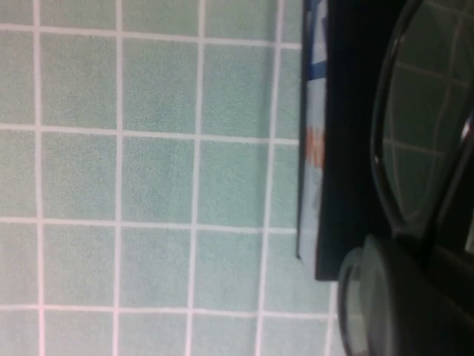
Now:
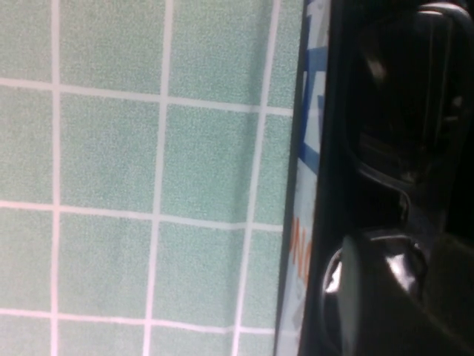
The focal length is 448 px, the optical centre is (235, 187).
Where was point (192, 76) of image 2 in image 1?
[223, 20]
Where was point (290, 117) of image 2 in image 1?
[299, 50]
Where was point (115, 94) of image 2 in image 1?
[164, 37]
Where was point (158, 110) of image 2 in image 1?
[197, 49]
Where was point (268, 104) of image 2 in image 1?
[282, 40]
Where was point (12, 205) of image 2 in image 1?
[85, 131]
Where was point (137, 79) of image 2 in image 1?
[181, 25]
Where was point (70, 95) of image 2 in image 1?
[130, 39]
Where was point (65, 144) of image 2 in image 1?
[126, 79]
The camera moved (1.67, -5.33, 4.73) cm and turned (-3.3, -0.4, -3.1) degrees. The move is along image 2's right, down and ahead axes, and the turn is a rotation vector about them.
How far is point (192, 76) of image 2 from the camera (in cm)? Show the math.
In image 1: (223, 20)
Lens distortion: small
Without the rotation = (223, 20) rotated by (3.3, 0.4, 3.1) degrees = (236, -10)
Parallax in y = -10 − 76 = -86 px
Pixels from centre = -10 − 187 = -197 px
Depth = (focal length × move down − pixels from centre × move ahead) ÷ parallax = (448 × (-5.33) − (-197) × 4.73) ÷ (-86) = (-2387.84 − (-931.81)) ÷ (-86) = -1456.03 ÷ (-86) = 16.9 cm
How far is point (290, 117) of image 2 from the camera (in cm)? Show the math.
In image 1: (299, 50)
Lens distortion: small
Without the rotation = (299, 50) rotated by (3.3, 0.4, 3.1) degrees = (312, 25)
Parallax in y = 25 − 117 = -92 px
Pixels from centre = 25 − 187 = -162 px
Depth = (focal length × move down − pixels from centre × move ahead) ÷ parallax = (448 × (-5.33) − (-162) × 4.73) ÷ (-92) = (-2387.84 − (-766.26)) ÷ (-92) = -1621.58 ÷ (-92) = 17.6 cm
